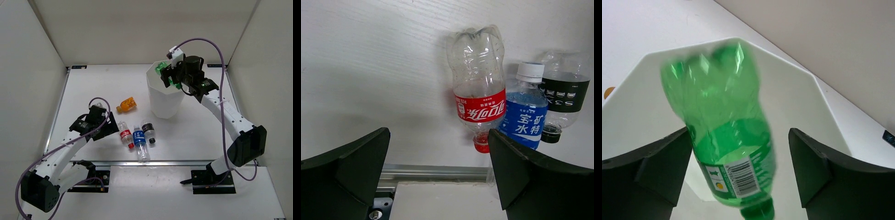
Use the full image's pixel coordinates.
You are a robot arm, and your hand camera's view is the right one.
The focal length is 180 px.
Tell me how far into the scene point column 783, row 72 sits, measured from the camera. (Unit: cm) 52.4 cm.
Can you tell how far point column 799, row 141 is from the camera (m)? 0.121 m.
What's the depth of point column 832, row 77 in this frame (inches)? 19.9 in.
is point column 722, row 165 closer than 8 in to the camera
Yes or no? Yes.
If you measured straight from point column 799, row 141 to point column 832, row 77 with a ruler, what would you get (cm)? 45.3 cm.
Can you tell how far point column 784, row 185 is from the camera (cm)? 42.1 cm.
